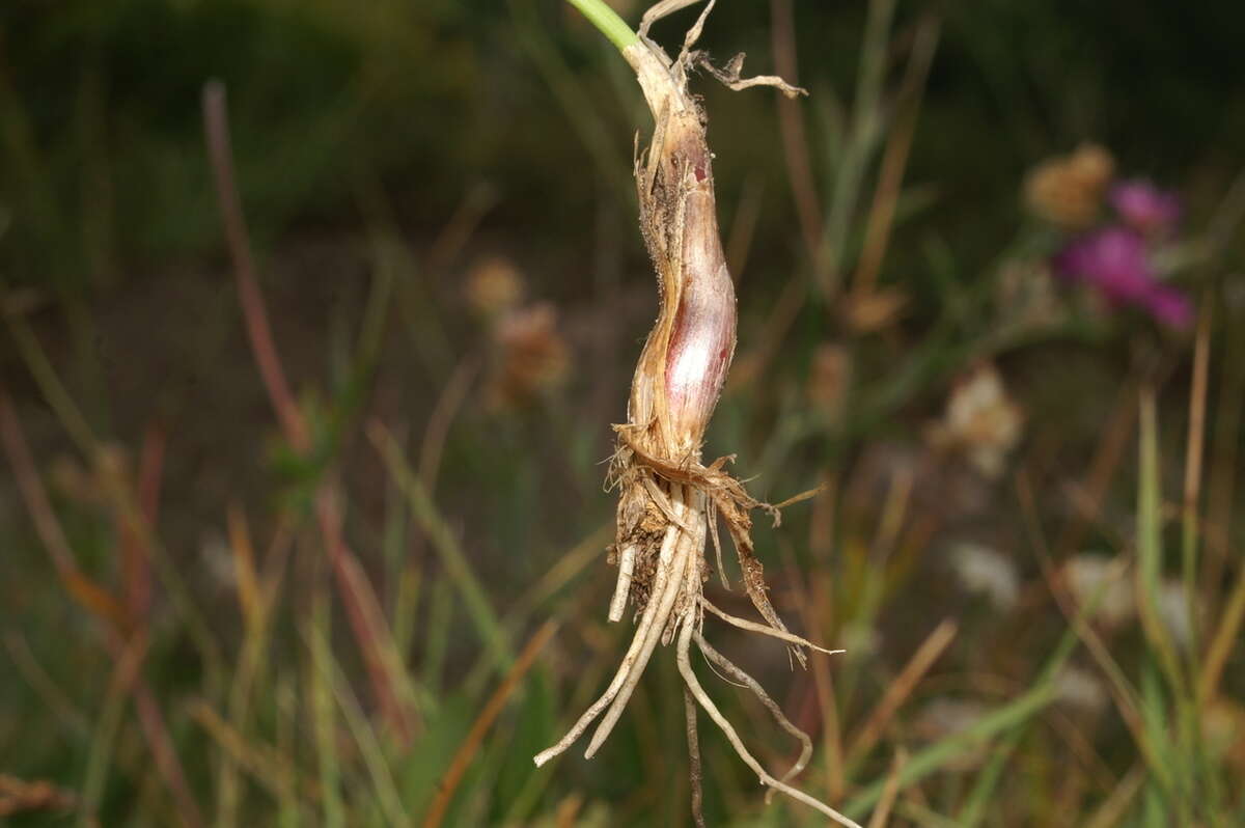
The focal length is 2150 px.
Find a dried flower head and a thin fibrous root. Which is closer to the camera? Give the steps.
Dried flower head: pixel (979, 421), depth ≈ 47.1 cm
Thin fibrous root: pixel (633, 650), depth ≈ 25.2 cm
Depths: 25.2 < 47.1
Answer: thin fibrous root
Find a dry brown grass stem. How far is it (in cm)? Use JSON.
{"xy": [293, 424], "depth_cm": 41.2}
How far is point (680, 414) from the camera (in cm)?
25.0
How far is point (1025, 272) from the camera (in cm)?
51.0
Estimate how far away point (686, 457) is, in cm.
25.1
